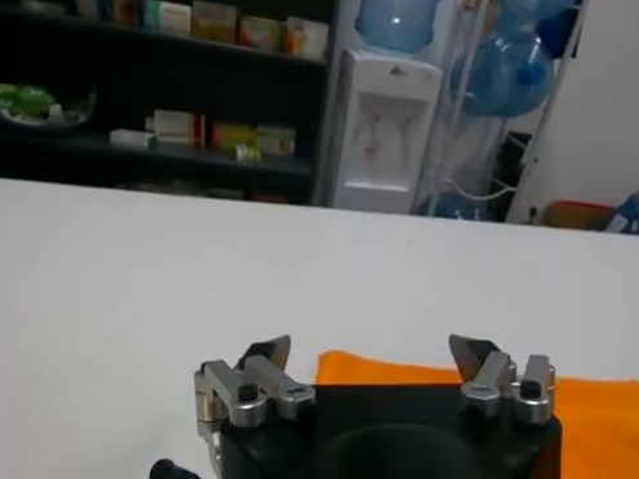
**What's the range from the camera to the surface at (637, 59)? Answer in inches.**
Approximately 68.0in.

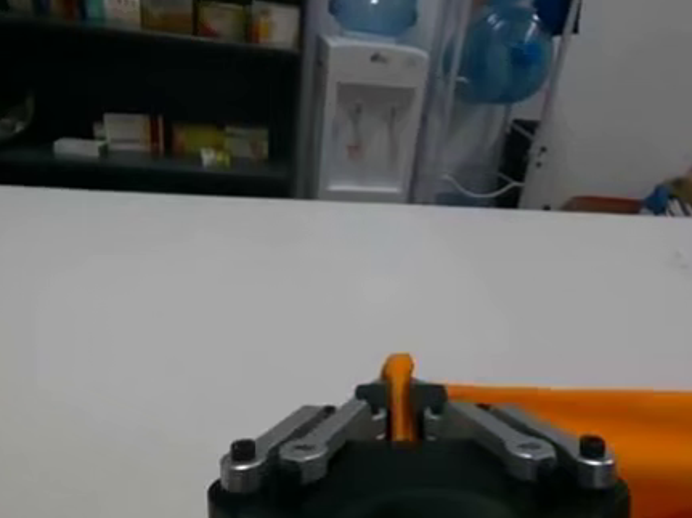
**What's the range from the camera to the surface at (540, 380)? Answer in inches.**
Approximately 15.1in.

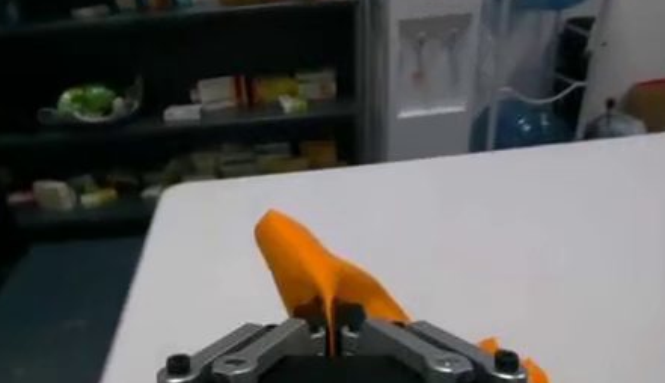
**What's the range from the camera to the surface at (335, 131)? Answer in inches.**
Approximately 82.0in.

